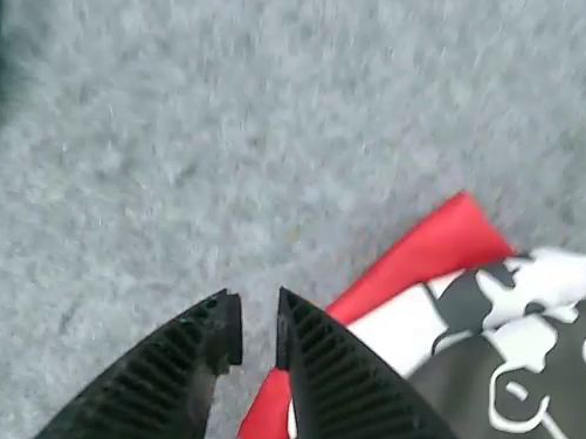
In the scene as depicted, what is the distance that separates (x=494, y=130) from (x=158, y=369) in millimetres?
181

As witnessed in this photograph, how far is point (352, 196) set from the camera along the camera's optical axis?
8.84 inches

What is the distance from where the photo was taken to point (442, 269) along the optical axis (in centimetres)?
22.8

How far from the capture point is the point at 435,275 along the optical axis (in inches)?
8.97

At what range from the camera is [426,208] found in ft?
0.764

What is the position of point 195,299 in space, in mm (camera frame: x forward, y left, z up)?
(224, 41, -34)

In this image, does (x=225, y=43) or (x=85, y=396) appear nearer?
(x=85, y=396)

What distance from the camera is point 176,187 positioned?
0.210 metres

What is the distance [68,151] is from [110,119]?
2.0 centimetres

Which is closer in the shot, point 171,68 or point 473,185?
point 171,68

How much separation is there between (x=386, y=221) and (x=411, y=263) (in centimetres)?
2.1

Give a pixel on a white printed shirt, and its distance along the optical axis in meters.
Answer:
(457, 314), 0.217 meters

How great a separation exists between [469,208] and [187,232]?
0.116m

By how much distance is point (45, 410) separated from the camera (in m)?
0.226

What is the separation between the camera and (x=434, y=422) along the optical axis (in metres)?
0.090

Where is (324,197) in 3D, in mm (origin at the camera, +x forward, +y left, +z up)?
(222, -13, 9)

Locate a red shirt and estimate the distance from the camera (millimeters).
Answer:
(422, 267), 226 millimeters

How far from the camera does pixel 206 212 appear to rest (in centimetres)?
21.5

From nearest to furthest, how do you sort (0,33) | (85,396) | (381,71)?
(85,396) < (0,33) < (381,71)
